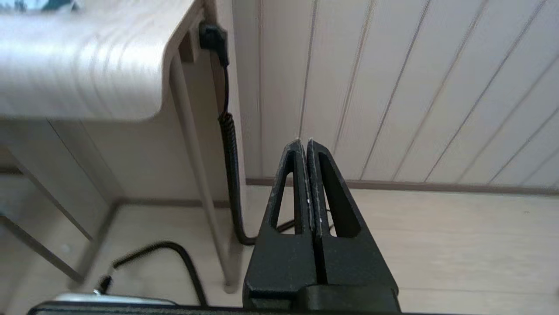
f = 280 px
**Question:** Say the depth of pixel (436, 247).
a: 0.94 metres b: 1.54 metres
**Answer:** a

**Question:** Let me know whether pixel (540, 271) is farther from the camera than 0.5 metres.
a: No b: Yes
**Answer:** b

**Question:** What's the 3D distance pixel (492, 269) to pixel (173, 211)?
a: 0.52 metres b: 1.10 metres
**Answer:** b

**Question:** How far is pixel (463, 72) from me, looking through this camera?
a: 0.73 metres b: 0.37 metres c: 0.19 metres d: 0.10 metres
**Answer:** a

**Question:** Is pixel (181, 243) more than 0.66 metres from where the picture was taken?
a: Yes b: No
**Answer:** a

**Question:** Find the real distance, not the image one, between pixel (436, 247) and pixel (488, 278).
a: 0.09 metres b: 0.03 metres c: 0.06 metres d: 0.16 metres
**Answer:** d

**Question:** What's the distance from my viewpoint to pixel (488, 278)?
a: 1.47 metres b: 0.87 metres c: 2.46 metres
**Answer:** b

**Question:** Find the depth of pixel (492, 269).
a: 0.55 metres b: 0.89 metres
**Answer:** b

